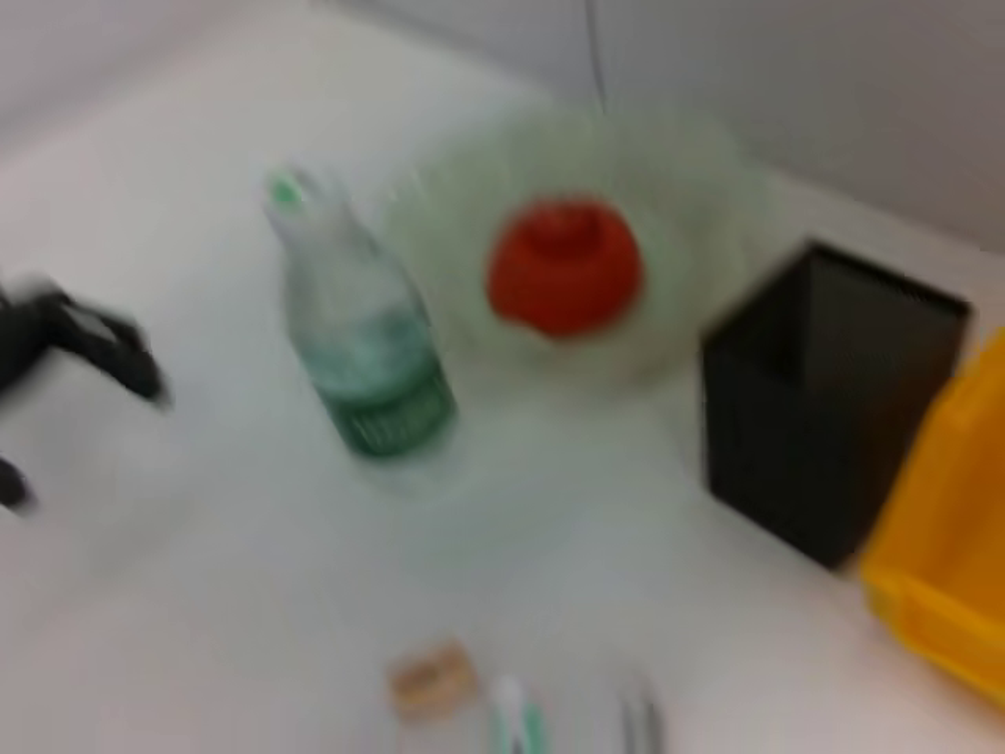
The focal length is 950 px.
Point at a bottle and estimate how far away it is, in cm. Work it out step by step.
Position in the image: (357, 322)
Edge pixels: (290, 339), (408, 280)
Apparent span = √((408 - 290)² + (339 - 280)²) = 132 px
Real span ≈ 5.7 cm
Depth = focal length × real span / apparent span = 950 × 5.7 / 132 = 41.0 cm
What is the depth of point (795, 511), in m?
0.402
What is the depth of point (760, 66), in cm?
55.5
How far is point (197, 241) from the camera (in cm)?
69.0
